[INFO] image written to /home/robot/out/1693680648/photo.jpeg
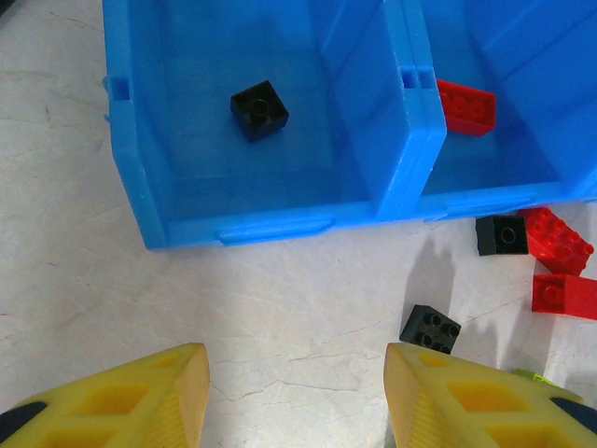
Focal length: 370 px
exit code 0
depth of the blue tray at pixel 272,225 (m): 0.216
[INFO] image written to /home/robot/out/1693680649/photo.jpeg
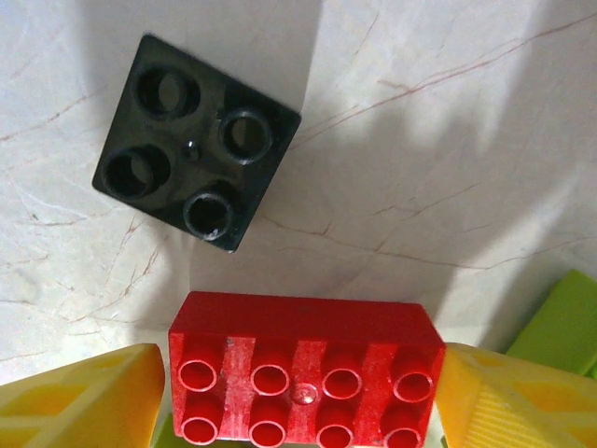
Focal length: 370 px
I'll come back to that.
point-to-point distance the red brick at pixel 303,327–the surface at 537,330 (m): 0.063
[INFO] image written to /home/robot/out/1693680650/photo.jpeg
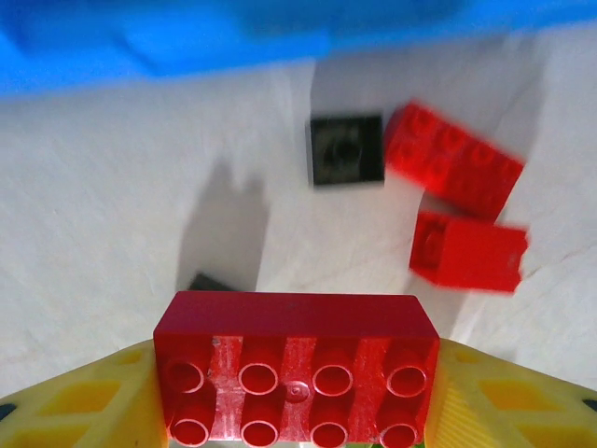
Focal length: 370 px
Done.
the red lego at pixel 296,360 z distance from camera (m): 0.080
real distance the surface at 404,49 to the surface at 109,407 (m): 0.185
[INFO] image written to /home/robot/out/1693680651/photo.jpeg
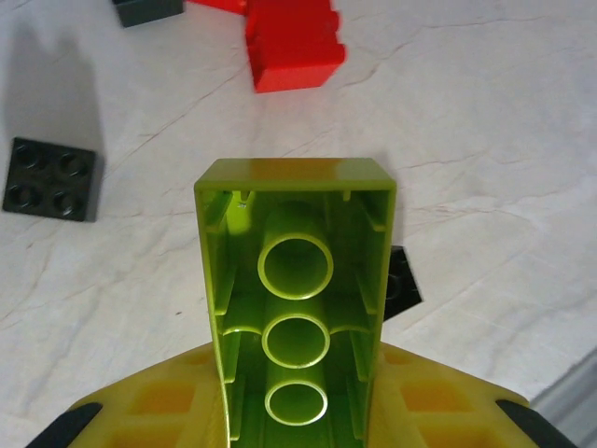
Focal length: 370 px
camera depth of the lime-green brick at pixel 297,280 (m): 0.071
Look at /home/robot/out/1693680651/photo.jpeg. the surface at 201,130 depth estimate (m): 0.186
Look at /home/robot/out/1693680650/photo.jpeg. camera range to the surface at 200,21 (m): 0.118
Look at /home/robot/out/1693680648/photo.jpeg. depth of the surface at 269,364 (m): 0.262
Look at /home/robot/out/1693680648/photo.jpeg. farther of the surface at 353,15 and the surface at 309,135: surface at 309,135
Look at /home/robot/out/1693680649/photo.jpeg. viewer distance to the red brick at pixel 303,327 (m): 0.086
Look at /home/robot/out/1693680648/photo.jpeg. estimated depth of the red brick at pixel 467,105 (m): 0.302
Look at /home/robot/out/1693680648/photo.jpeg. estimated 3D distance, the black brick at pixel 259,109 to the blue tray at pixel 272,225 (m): 0.098
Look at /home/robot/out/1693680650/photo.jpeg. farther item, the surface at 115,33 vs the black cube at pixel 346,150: black cube at pixel 346,150
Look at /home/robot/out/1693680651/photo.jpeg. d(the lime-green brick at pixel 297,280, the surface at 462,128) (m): 0.200
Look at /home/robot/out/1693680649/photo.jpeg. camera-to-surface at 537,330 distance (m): 0.096
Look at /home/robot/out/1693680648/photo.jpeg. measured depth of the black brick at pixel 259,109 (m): 0.265
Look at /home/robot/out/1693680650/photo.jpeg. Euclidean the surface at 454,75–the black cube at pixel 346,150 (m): 0.074
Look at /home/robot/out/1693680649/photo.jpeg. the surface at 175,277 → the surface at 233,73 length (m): 0.054
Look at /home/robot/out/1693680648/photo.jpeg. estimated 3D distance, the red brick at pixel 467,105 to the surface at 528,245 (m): 0.125
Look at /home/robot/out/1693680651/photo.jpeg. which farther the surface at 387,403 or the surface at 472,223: surface at 472,223
